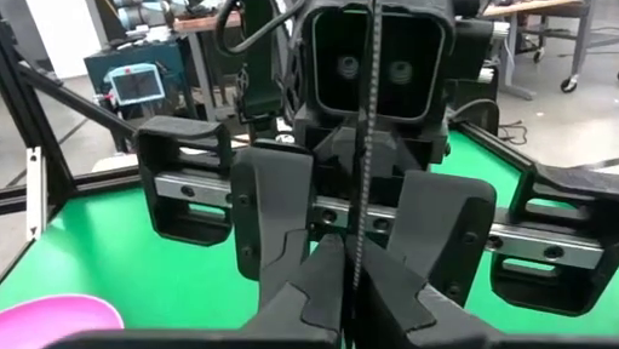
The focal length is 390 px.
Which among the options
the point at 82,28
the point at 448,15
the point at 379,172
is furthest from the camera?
the point at 82,28

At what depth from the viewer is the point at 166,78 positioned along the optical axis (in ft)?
8.302

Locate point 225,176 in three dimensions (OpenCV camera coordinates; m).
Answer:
(-0.035, 0.001, 0.163)

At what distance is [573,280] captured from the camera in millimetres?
148

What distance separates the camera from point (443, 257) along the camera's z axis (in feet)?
0.441

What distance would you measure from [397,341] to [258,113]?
24.92 inches

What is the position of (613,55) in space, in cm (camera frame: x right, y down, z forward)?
(320.2, -125.7, 413.5)

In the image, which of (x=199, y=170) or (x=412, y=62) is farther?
(x=199, y=170)

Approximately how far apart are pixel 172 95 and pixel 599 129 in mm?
2891

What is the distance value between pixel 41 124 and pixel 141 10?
2.118m

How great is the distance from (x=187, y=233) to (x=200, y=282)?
0.960 feet

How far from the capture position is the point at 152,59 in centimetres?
246.5

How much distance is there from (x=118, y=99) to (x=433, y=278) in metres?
2.693

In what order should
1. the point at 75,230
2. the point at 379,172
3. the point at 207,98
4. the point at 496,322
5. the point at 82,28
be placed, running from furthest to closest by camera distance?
the point at 82,28 > the point at 207,98 > the point at 75,230 > the point at 496,322 > the point at 379,172

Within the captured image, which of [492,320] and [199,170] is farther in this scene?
[492,320]

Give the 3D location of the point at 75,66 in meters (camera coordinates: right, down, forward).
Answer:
(-2.693, -1.248, 4.486)

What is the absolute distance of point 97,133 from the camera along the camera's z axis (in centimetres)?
355.6

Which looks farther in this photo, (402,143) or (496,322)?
(496,322)

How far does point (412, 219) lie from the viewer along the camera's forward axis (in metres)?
0.135

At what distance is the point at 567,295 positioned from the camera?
0.149 metres

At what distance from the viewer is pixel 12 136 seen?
12.077 ft

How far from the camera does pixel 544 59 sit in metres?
4.271

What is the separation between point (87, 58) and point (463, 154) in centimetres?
246.3
